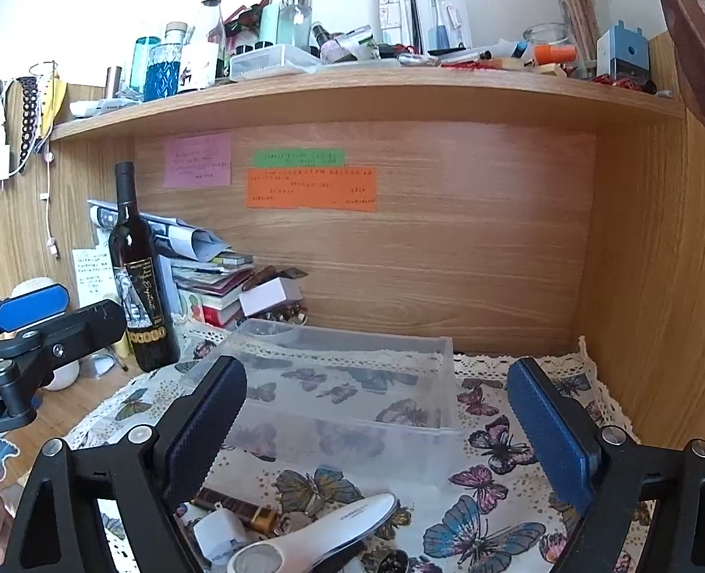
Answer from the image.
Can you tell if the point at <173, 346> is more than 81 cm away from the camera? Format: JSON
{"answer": false}
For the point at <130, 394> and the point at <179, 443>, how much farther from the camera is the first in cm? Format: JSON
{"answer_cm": 30.8}
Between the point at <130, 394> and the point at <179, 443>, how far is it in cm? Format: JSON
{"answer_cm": 41.1}
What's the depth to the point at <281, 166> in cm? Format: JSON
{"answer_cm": 50.0}
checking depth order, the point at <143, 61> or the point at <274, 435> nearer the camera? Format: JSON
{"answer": "point at <274, 435>"}
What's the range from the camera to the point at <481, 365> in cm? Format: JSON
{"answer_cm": 44.2}
